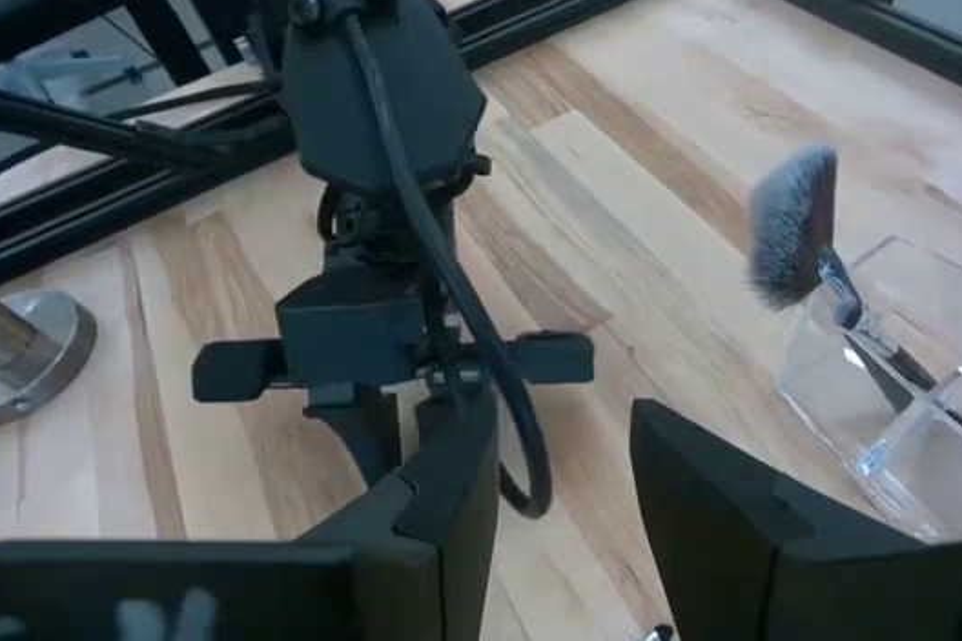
How far is the fan brush at (791, 215) from my fingertips (millimetres)?
140 mm
